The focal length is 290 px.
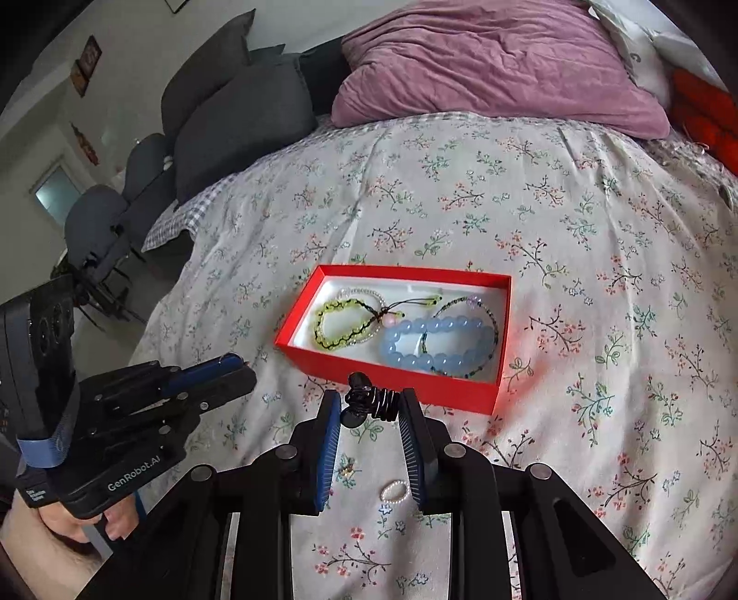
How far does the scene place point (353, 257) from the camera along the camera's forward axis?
0.343 meters

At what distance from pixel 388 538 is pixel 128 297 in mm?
2534

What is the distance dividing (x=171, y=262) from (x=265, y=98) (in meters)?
0.729

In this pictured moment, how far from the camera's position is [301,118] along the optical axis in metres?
0.714

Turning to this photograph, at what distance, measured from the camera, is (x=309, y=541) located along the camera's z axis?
0.528 feet

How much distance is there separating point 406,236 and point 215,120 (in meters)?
0.853

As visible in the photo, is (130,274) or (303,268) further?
(130,274)

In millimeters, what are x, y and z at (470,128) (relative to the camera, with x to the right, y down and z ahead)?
(167, -292, 396)

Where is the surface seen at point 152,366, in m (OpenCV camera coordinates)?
(-0.149, 0.042, 0.152)

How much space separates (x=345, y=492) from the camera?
0.186 metres

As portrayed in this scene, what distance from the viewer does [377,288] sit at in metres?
0.251

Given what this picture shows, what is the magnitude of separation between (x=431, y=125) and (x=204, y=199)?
70.7 cm

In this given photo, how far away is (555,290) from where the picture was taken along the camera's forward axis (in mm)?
229

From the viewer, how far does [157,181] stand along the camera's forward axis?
104.3 centimetres

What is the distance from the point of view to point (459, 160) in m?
0.357

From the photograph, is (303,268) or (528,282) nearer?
(528,282)

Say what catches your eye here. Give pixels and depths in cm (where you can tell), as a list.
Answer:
- pearl ring [395, 490]
- blue bead bracelet [435, 344]
- red box [462, 395]: 17.7 cm

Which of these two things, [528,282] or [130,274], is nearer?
[528,282]
